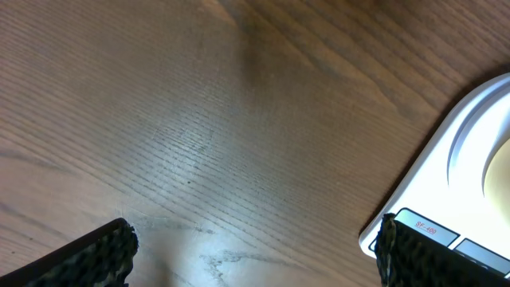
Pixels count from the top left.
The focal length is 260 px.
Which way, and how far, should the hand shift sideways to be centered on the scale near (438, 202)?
For the scale near (438, 202): 0.163 meters right.

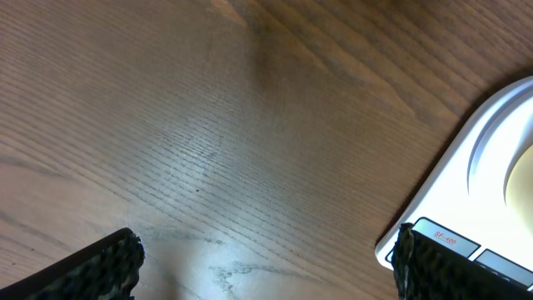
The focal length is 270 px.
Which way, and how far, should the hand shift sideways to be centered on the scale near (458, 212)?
For the scale near (458, 212): 0.163 meters right.

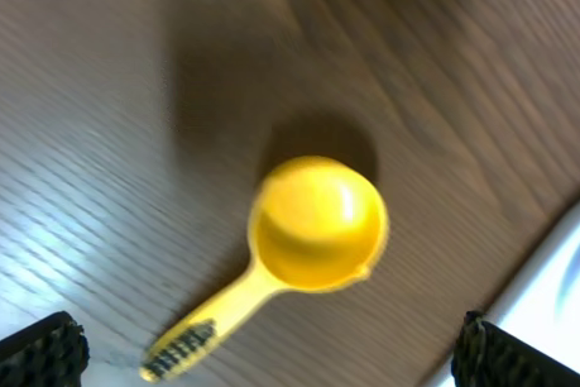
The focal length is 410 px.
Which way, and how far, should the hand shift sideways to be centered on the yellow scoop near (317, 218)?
For the yellow scoop near (317, 218): 0.024 meters right.

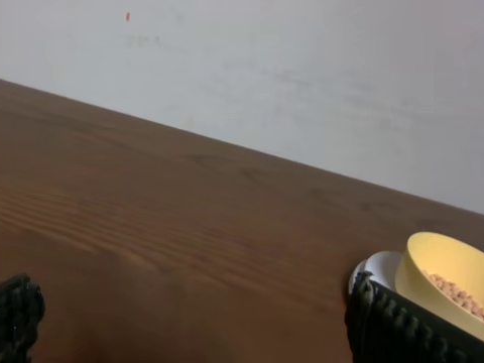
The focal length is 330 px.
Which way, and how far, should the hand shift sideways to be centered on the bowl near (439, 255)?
For the bowl near (439, 255): 0.250 meters right.

